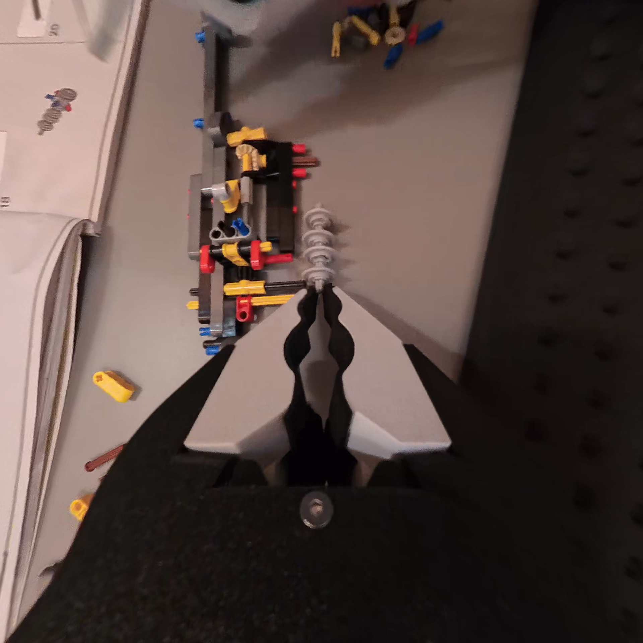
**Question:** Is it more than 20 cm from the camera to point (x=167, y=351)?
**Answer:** No.

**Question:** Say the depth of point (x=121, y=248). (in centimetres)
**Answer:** It's roughly 17.4 cm from the lens.

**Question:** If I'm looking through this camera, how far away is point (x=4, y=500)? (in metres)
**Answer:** That's 0.154 m.

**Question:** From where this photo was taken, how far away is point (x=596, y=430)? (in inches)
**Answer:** Estimated at 4.7 in.

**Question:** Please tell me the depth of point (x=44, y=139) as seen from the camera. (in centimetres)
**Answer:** It's 18.4 cm away.

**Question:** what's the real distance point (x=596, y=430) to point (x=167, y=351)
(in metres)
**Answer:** Around 0.221 m, point to point.

